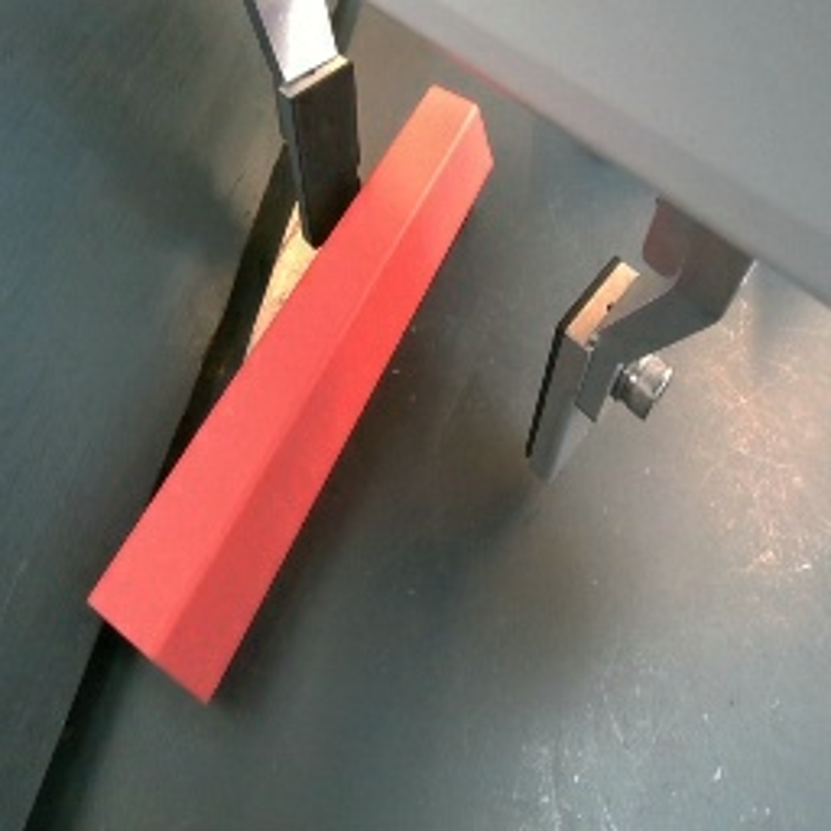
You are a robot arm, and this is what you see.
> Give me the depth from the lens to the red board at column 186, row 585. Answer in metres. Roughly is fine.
approx. 0.10 m
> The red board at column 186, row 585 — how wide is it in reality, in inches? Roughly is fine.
approx. 1 in
